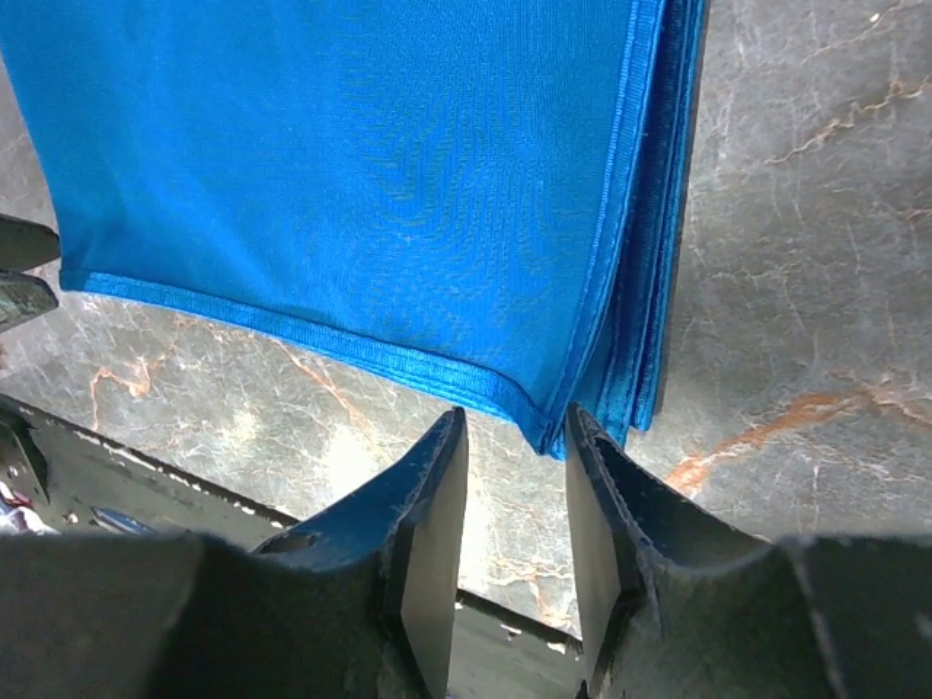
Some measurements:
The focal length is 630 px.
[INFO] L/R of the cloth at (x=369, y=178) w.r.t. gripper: left
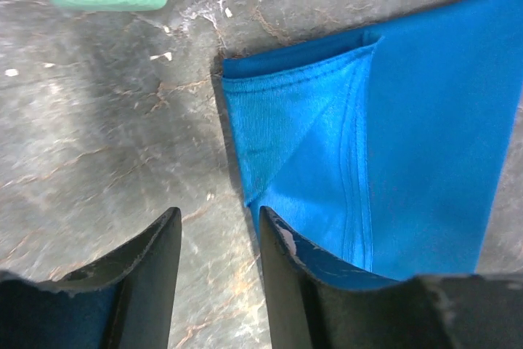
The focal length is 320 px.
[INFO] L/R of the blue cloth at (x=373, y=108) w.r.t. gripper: right
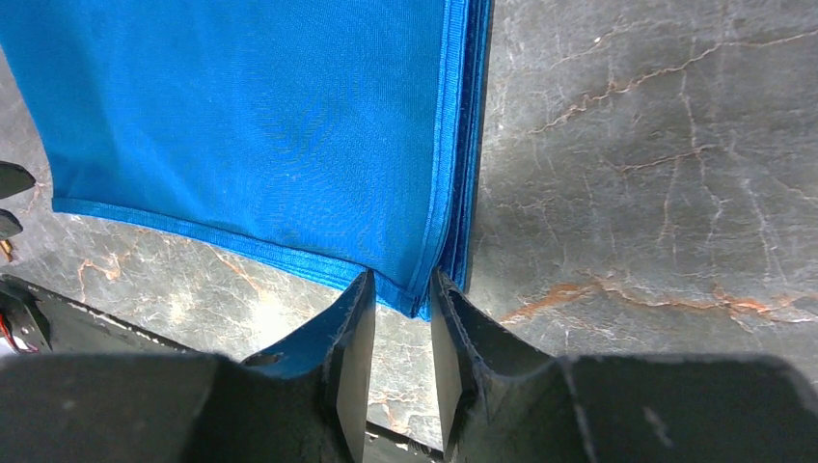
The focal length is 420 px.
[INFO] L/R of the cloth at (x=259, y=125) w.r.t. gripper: left
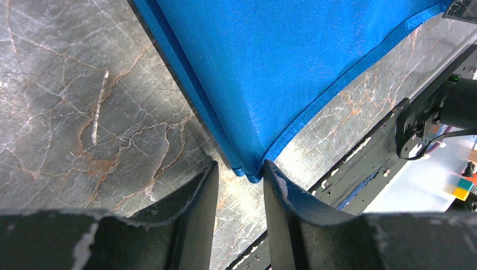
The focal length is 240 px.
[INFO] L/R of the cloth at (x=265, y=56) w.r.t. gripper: right
